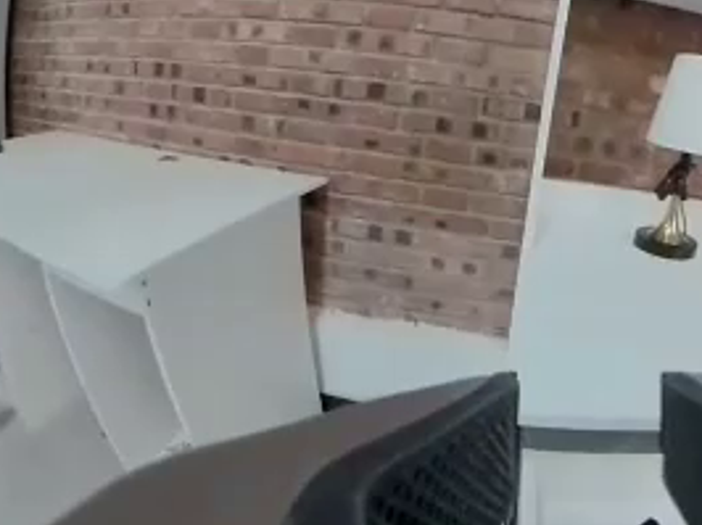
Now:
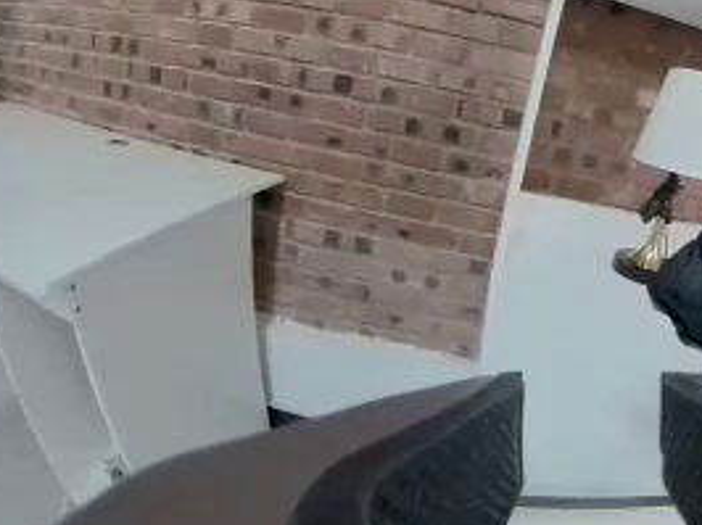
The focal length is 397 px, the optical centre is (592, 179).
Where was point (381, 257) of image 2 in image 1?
[420, 247]
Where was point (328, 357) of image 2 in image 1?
[375, 344]
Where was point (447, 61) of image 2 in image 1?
[470, 63]
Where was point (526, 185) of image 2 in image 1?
[549, 173]
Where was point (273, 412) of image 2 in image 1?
[324, 398]
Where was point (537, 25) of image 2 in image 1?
[549, 23]
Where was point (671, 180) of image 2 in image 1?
[684, 160]
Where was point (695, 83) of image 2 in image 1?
[698, 68]
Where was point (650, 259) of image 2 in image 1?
[669, 235]
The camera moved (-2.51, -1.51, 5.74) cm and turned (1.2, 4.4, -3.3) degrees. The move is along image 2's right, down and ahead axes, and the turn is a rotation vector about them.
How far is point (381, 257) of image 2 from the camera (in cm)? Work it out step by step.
Match in image 1: (420, 247)
Lens distortion: too large to triangulate
Depth ≈ 86.9 cm
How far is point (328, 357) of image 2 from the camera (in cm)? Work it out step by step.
Match in image 1: (375, 344)
Lens distortion: too large to triangulate
Depth ≈ 86.7 cm
